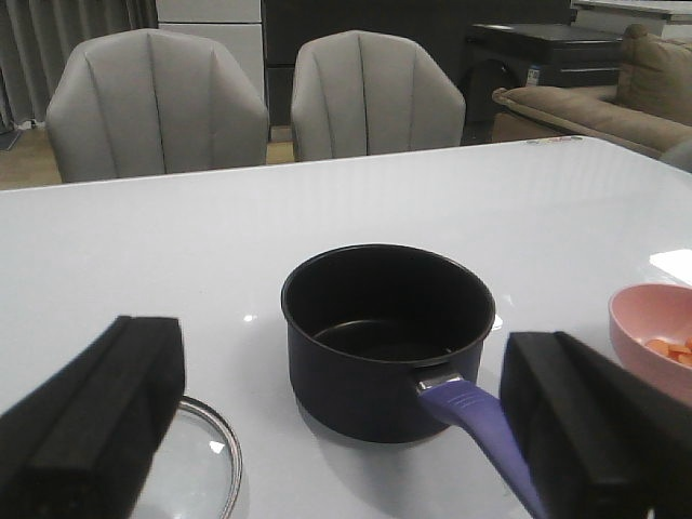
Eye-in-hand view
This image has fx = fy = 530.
point (588, 186) vs point (42, 502) closest = Point (42, 502).
point (377, 247) to point (185, 104) dist = 93.8 cm.
point (185, 104) z-depth = 126.6 cm.
depth of point (510, 400) = 10.2 cm.
point (303, 175) range from camera = 89.2 cm.
nearer the camera, point (377, 247) or point (159, 319) = Point (159, 319).
est. distance point (303, 175) to point (588, 186) = 47.3 cm.
